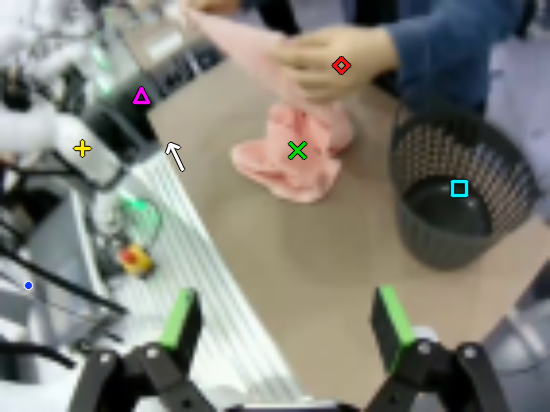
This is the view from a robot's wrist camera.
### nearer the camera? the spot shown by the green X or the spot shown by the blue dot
spot shown by the green X

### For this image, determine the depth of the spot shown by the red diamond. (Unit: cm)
34.7

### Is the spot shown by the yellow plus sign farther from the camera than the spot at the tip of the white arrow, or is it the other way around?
spot at the tip of the white arrow

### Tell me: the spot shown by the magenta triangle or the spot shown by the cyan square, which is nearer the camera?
spot shown by the cyan square

